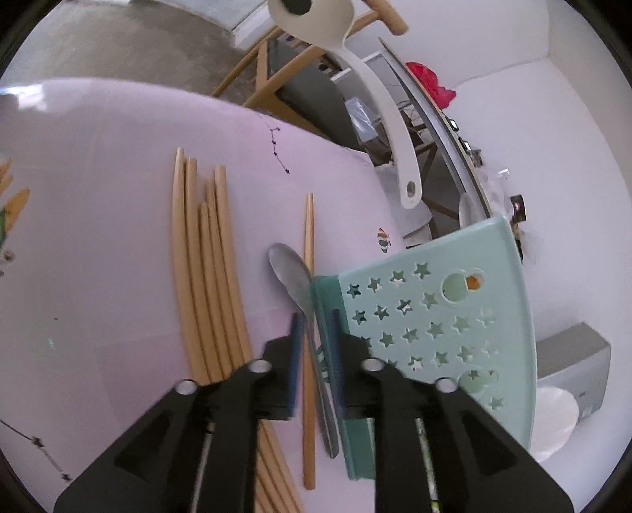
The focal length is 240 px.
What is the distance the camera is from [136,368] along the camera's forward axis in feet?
0.243

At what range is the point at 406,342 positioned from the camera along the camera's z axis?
133 mm

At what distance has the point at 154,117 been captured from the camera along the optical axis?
0.108 m

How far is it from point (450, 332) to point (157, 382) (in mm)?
149

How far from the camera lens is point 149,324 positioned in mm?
86

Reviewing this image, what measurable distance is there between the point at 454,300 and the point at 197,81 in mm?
1160

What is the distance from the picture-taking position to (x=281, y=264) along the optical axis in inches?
6.45

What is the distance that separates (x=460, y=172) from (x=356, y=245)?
2.366ft

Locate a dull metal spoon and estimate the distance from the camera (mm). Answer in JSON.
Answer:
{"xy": [294, 276], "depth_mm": 168}

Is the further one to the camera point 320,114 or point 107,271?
point 320,114

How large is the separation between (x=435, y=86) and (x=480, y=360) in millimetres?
1238

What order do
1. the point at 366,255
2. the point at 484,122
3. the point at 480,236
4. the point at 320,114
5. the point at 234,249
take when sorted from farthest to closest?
the point at 484,122 → the point at 320,114 → the point at 366,255 → the point at 234,249 → the point at 480,236

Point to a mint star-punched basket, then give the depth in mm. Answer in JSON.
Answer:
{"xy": [435, 316], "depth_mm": 124}

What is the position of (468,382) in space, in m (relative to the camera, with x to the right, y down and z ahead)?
(0.089, 0.070, 0.105)

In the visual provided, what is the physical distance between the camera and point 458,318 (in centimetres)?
11.5

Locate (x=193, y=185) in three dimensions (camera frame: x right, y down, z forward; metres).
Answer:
(-0.067, -0.042, 0.121)

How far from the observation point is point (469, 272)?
11.3cm

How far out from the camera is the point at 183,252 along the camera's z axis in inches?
4.26

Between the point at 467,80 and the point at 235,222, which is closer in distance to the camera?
the point at 235,222
